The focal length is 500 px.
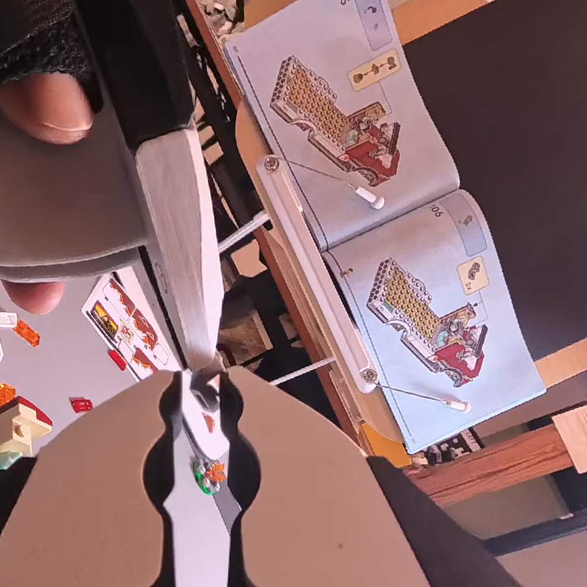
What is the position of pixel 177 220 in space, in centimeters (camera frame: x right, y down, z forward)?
(-2.6, -1.5, 11.3)

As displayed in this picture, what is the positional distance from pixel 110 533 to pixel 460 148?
465 mm

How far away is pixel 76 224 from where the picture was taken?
111mm

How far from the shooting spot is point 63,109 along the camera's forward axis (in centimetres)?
10.0

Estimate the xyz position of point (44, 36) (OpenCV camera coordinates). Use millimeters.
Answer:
(-45, -45, 96)

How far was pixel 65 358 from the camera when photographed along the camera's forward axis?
29.9cm

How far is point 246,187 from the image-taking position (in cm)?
190.3

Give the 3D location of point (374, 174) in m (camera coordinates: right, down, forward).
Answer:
(0.060, -0.090, 0.460)

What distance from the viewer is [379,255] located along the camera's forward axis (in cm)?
44.2

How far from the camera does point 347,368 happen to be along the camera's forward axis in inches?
17.54

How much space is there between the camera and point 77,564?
0.205ft

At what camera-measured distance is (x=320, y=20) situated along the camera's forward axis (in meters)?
0.469

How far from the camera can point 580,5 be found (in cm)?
51.7
